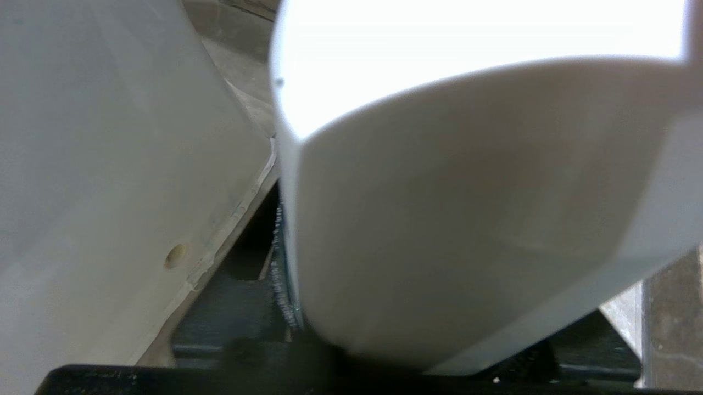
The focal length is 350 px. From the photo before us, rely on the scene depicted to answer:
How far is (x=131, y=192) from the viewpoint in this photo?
198mm

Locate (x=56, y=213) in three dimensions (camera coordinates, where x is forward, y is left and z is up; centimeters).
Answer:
(16.3, 13.7, -0.7)

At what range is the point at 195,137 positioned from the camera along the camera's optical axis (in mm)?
232

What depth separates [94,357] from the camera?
214 millimetres

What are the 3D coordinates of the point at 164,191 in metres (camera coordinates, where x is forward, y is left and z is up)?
(0.222, 0.119, 0.004)

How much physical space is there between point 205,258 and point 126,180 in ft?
0.361

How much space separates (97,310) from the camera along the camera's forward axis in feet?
0.669

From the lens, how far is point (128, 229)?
0.205 m

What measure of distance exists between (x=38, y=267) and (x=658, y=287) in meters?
0.405

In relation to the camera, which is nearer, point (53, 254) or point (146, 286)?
point (53, 254)

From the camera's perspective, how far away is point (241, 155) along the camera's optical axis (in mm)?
293

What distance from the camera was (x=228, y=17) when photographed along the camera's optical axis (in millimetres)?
451

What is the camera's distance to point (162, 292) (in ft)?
0.824

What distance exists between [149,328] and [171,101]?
16.2cm

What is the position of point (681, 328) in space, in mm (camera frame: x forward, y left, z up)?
(250, -236, -93)

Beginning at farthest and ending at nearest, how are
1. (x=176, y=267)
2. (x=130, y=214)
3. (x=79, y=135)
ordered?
(x=176, y=267)
(x=130, y=214)
(x=79, y=135)

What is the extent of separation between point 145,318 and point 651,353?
355 millimetres

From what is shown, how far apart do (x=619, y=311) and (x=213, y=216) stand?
1.055ft

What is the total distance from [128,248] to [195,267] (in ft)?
0.238

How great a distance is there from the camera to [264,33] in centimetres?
44.3

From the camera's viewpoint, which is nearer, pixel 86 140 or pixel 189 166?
pixel 86 140

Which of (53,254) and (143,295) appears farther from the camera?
(143,295)

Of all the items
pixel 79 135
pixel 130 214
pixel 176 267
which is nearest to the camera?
pixel 79 135
